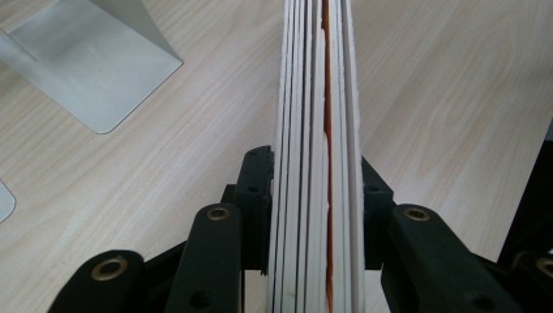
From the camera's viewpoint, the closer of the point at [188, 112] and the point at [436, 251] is the point at [436, 251].
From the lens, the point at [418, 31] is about 250 millimeters away.
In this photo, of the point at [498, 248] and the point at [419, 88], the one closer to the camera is the point at [498, 248].
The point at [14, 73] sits 218 millimeters from the camera.
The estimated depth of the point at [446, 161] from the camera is 206 millimeters.
